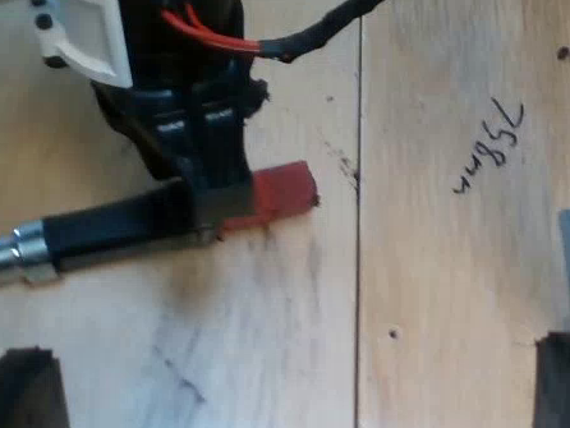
Which object lies further away from the lens, the spot at (552,13) or the spot at (352,294)?
Answer:
The spot at (552,13) lies farther out.
Which object lies further away from the lens, the metal holder at (14,249) or the spot at (522,242)?
Answer:
The spot at (522,242) lies farther out.
Depth to the spot at (302,385), please. [centimetres] Round it.
Answer:
I'd say 32 cm.
Work out how far the spot at (302,385) is from the metal holder at (14,249). [centimetres] Round it.
Answer:
Approximately 13 cm.
What's the depth of the dark handle at (110,229) in this frame? [centimetres] Round it.
Answer:
I'd estimate 33 cm.
what depth is the spot at (136,193) at
[centimetres] Round it.
Answer:
I'd estimate 36 cm.
